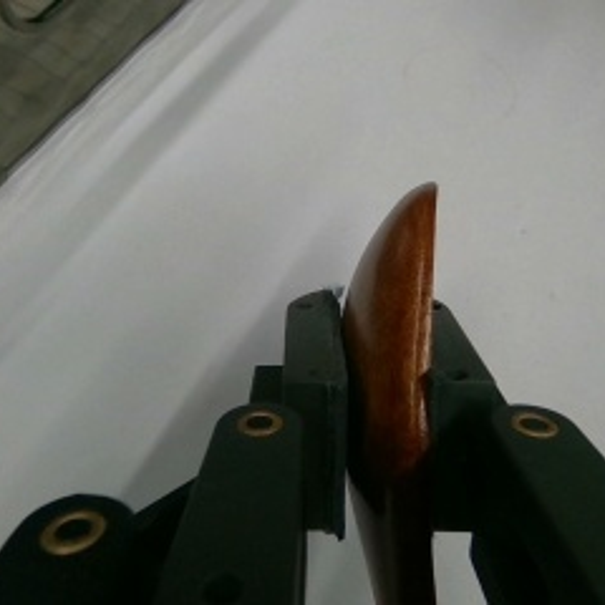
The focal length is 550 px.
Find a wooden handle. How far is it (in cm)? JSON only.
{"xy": [386, 303], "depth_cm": 8.3}
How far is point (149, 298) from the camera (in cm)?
14.4
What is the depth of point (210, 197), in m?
0.159
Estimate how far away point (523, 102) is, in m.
0.191
